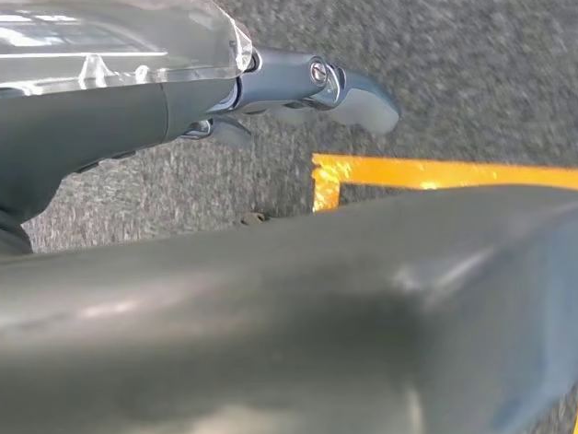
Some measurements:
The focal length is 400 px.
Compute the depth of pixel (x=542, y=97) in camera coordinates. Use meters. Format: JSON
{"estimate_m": 0.211}
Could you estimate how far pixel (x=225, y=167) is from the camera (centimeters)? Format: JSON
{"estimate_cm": 26.6}
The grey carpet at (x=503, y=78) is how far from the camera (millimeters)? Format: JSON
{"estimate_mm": 212}
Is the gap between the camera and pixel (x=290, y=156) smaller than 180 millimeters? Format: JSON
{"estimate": false}
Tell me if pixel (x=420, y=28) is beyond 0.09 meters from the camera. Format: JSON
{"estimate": true}
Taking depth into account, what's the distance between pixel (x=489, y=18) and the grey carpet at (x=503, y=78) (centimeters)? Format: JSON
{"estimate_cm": 3.2}
